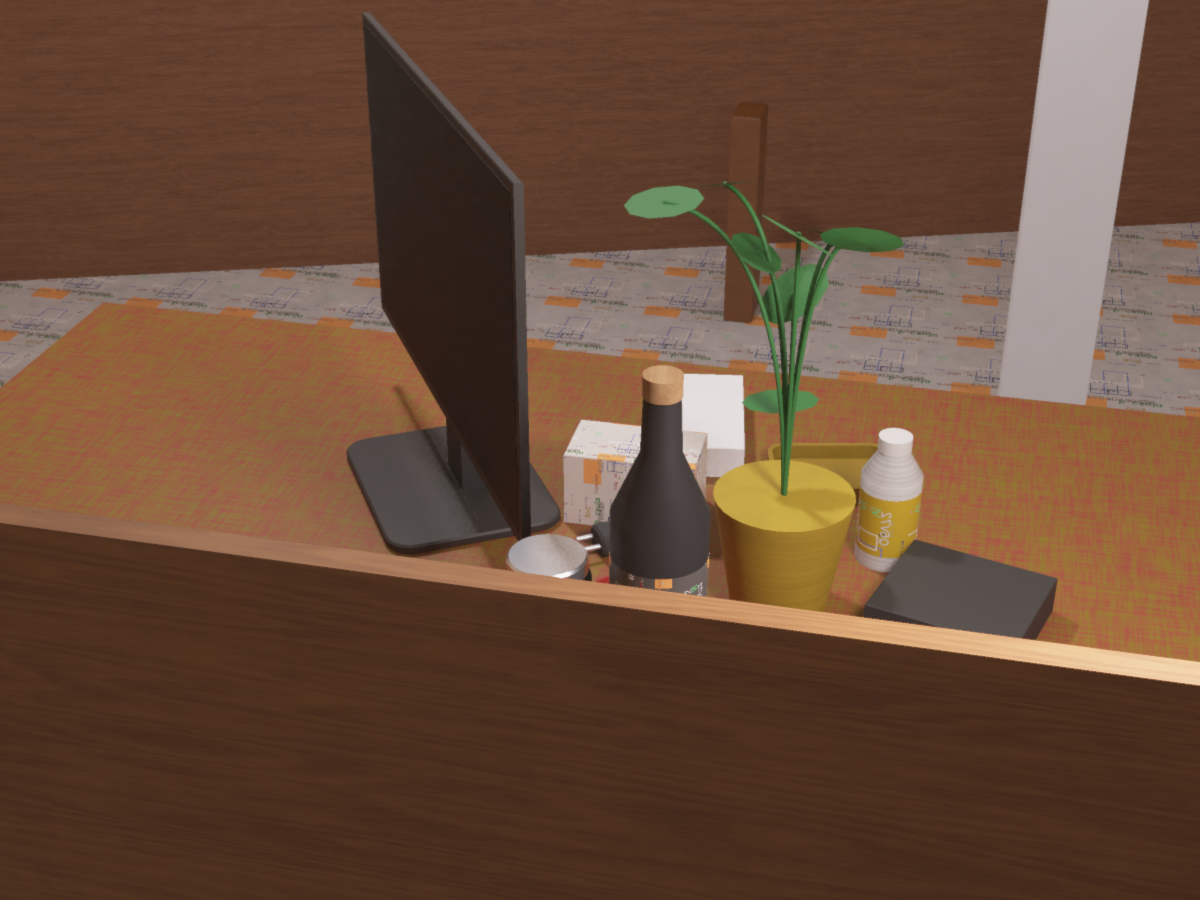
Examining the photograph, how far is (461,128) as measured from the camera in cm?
139.6

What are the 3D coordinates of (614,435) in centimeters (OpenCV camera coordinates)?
(1.4, -1.4, 162.4)

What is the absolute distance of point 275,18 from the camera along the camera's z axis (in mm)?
4115

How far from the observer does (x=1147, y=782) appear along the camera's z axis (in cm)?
87.9

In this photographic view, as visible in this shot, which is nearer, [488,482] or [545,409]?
[488,482]

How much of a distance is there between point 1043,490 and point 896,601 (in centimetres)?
31.0

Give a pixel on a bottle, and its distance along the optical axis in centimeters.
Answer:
(888, 502), 151.8 centimeters

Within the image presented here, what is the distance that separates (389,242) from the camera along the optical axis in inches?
69.11

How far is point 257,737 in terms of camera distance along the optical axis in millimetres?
1011

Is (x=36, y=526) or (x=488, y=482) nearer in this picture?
(x=36, y=526)

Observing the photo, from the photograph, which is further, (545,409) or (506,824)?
(545,409)

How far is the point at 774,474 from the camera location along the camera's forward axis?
148.9cm

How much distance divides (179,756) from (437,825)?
0.164 meters

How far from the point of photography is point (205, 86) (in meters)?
4.172

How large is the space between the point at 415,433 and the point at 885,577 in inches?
21.07

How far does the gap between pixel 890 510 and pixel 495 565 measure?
0.360 m

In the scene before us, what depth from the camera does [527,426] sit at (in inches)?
54.16

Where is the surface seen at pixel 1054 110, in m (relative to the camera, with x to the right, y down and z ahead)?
(0.694, -0.519, 2.611)
